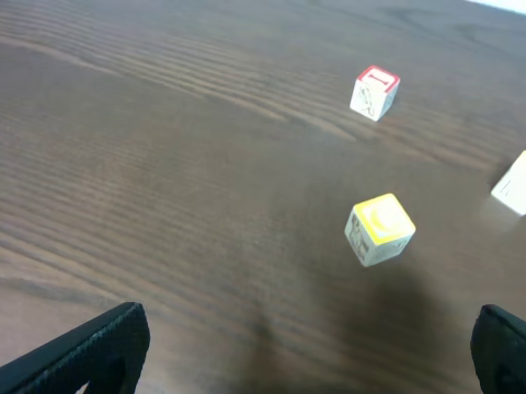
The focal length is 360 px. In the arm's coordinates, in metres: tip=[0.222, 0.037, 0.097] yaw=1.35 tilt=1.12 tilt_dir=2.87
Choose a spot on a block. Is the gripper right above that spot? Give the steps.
Block: at (381, 229)
Spot straight below the gripper: (279, 393)
Error right in the picture ~ 0.055 m
Error up in the picture ~ 0.084 m
Picture right, in the arm's axes = (cos(yaw), sin(yaw)) = (cos(1.35), sin(1.35)) = (0.219, 0.976)
Picture up, in the arm's axes = (-sin(yaw), cos(yaw)) = (-0.976, 0.219)
Move = error right * picture right + error up * picture up = 0.055 * (0.219, 0.976) + 0.084 * (-0.976, 0.219) = (-0.070, 0.072) m
Goal = tip + move = (0.222, 0.037) + (-0.070, 0.072) = (0.152, 0.109) m
Distance to move = sqrt((-0.070)**2 + 0.072**2) = 0.100 m
Lined up (within 0.02 m)? 0.100 >= 0.02, so no
